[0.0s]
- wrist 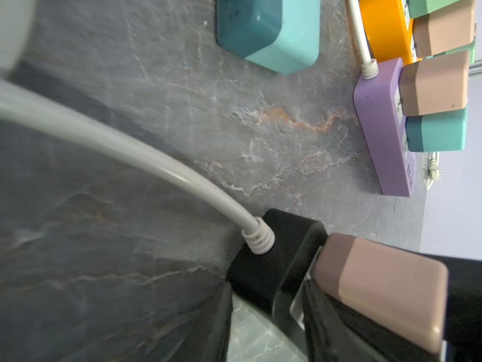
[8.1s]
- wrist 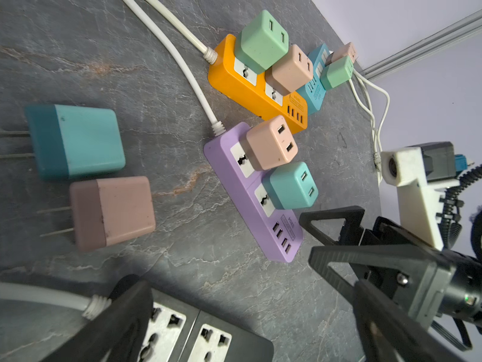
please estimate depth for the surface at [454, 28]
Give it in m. 0.529 meters
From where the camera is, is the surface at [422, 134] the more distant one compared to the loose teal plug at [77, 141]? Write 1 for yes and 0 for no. 1
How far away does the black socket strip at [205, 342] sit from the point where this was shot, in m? 0.162 meters
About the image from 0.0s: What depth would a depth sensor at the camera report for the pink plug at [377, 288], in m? 0.073 meters
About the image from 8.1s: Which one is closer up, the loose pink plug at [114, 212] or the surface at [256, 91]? the loose pink plug at [114, 212]
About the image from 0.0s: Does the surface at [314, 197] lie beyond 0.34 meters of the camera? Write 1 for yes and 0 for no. 0
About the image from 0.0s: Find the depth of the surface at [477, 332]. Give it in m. 0.071 meters
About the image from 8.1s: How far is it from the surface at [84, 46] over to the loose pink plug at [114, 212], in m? 0.127 meters
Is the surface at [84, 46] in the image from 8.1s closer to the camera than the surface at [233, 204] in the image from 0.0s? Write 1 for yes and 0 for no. 0
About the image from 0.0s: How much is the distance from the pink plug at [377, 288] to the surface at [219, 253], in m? 0.068 meters
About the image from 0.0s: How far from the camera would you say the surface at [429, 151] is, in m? 0.197 meters
